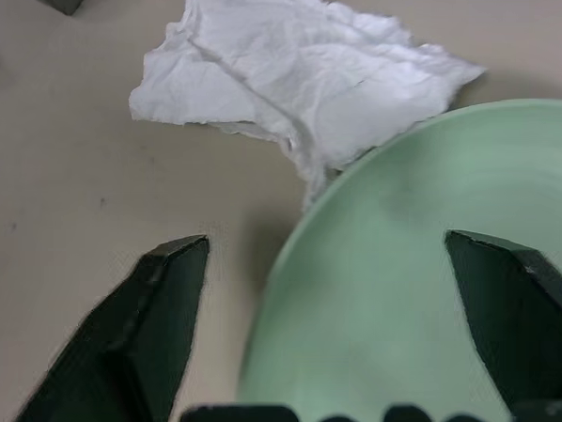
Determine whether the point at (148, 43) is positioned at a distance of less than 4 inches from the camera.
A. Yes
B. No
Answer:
B. No
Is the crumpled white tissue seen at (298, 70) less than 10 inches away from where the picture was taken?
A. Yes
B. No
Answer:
A. Yes
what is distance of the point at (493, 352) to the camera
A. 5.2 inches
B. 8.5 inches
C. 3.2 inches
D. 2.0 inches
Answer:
C. 3.2 inches
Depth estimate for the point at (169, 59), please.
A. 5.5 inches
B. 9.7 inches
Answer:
A. 5.5 inches
